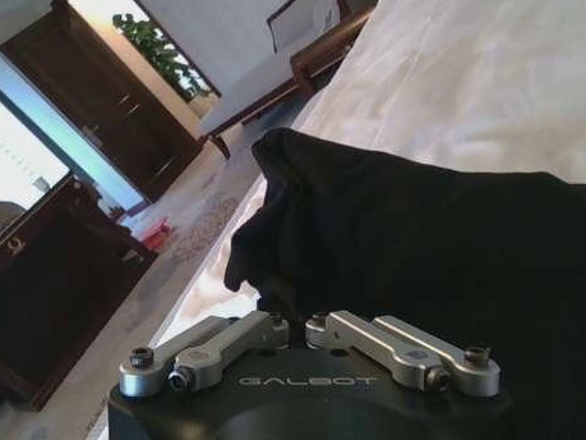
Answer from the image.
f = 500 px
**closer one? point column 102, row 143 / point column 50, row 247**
Point column 50, row 247.

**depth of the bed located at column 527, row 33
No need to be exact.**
54 centimetres.

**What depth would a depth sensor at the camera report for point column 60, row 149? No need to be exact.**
474 centimetres.

